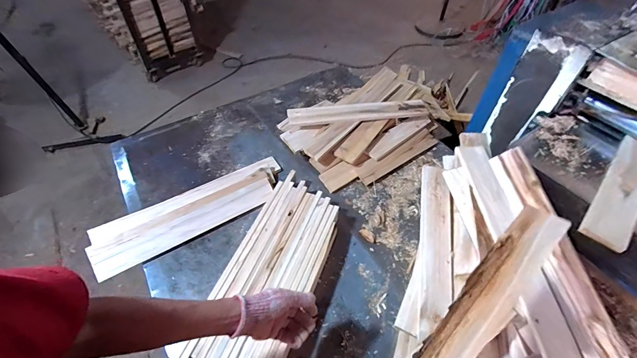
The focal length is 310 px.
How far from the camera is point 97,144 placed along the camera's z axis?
203.4 centimetres

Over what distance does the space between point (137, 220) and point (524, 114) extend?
105.6 centimetres

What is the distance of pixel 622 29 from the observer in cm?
68.4

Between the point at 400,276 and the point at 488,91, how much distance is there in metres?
0.567

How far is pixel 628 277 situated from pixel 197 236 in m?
0.950

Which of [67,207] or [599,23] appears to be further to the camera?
[67,207]

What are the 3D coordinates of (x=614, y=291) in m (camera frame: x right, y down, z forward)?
(0.706, 0.269, 0.743)

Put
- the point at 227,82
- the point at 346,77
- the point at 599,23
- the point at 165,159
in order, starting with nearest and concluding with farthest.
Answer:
the point at 599,23, the point at 165,159, the point at 346,77, the point at 227,82

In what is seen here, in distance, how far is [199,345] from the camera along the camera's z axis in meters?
0.624

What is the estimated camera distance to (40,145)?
2.055 m

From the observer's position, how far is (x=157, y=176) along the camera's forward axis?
1.006m

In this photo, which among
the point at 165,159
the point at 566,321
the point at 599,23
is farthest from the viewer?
the point at 165,159

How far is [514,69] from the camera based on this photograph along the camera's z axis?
30.73 inches

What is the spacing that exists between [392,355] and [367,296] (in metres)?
0.132

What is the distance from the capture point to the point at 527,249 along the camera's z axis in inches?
19.27

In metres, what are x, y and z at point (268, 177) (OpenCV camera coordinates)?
(-0.155, -0.006, 0.969)

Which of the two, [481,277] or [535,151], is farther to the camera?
[535,151]

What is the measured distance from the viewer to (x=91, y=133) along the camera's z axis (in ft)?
6.714

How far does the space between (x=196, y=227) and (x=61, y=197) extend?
4.650ft

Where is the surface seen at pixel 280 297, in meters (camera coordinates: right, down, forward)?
(-0.064, 0.200, 0.523)

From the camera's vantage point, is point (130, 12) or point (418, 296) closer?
point (418, 296)

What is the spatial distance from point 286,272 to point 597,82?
79.9cm

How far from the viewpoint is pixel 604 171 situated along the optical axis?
651 mm
